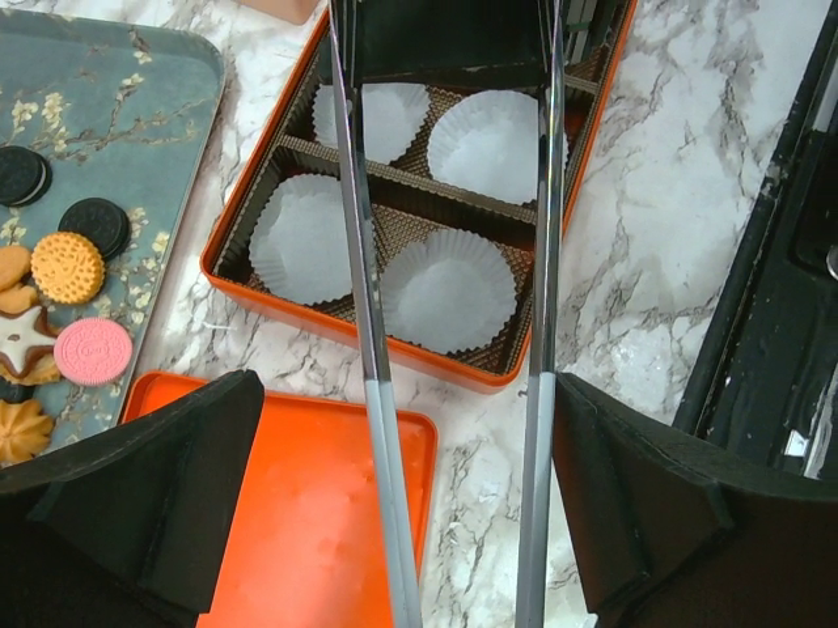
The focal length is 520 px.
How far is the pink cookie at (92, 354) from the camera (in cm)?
34.1
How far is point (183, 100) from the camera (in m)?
0.396
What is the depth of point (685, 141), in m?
0.378
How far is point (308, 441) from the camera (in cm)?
33.1
